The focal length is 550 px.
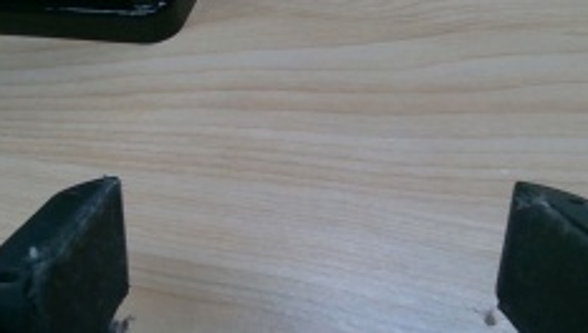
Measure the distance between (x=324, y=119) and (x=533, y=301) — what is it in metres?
0.099

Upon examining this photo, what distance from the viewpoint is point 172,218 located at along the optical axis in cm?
15.4

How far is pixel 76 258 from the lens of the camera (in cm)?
7.9

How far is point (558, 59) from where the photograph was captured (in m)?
0.191

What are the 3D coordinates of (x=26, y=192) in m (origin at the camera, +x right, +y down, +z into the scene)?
(-0.082, 0.008, 0.163)

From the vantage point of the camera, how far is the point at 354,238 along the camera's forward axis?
0.147 m

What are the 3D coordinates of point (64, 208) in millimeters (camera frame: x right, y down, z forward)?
(-37, 7, 85)

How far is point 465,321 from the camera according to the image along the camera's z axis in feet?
0.427

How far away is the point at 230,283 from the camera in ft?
0.457

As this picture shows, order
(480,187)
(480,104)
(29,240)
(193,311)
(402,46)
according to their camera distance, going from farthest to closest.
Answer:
(402,46) → (480,104) → (480,187) → (193,311) → (29,240)

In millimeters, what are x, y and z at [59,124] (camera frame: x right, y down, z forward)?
(-79, -14, 182)

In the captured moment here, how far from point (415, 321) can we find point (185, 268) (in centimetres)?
6.0

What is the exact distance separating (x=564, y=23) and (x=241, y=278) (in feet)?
0.495

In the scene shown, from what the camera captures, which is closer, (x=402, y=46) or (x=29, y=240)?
(x=29, y=240)

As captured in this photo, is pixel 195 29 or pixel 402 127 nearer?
pixel 402 127

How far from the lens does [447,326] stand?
129mm

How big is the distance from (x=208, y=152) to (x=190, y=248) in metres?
0.035

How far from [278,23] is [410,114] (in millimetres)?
68

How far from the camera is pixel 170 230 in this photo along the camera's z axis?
15.1 cm

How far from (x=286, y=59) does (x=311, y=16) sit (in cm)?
2.8

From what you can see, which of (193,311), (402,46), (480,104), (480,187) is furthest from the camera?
(402,46)

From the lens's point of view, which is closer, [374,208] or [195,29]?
[374,208]

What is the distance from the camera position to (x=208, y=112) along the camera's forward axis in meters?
0.182
